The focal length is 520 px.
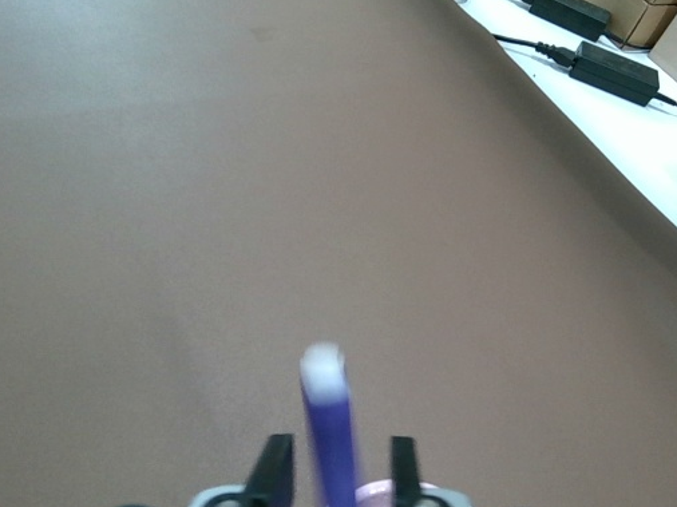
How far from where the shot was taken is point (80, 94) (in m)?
0.438

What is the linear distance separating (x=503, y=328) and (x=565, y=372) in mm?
52

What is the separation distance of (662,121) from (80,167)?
0.617 m

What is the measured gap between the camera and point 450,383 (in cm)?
33.0

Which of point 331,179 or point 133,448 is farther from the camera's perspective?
point 331,179

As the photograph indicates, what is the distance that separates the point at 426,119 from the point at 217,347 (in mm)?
303

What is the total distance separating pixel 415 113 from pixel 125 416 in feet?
1.202

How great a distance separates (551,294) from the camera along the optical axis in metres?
0.390

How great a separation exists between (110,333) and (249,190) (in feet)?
0.483

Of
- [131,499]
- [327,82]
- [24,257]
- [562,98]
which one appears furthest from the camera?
[562,98]

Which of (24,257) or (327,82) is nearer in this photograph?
(24,257)

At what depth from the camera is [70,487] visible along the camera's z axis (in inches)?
10.32

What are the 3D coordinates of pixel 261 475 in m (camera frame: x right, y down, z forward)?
(-0.020, 0.057, 0.133)

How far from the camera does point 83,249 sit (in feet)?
1.141

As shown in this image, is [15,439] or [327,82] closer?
[15,439]

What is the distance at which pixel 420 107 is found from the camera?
0.509m

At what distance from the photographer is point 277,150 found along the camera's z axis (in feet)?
1.435

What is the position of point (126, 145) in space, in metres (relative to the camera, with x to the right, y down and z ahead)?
(-0.162, -0.083, 0.412)

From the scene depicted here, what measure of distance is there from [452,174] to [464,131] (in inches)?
2.64

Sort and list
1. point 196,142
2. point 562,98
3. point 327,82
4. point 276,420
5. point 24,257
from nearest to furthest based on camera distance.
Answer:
point 276,420 < point 24,257 < point 196,142 < point 327,82 < point 562,98

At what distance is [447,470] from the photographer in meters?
0.295

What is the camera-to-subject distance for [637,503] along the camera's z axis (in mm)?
298

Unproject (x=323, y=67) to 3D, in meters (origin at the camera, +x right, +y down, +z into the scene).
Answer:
(-0.015, -0.185, 0.523)
